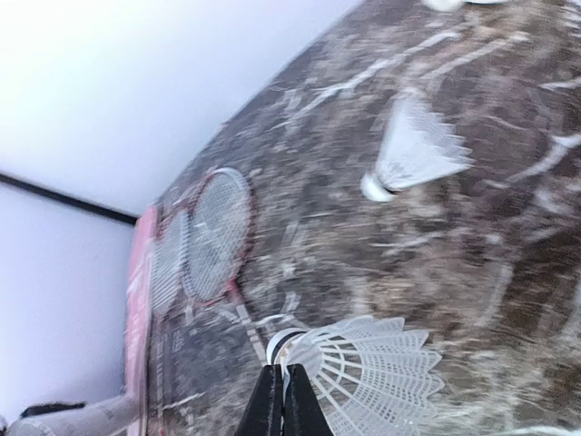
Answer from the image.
- I'd like the distance from the camera to pixel 30,332.
- 623 mm.
- I'd like the distance from the camera to pixel 223,162.
- 514 mm.
- I'd like the distance from the camera to pixel 453,66.
- 216 mm.
